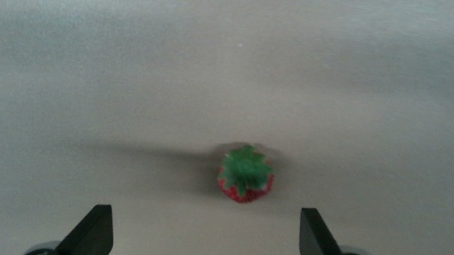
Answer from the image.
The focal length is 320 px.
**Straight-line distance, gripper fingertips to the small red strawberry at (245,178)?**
approximately 0.036 metres

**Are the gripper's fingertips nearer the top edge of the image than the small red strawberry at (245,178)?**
no

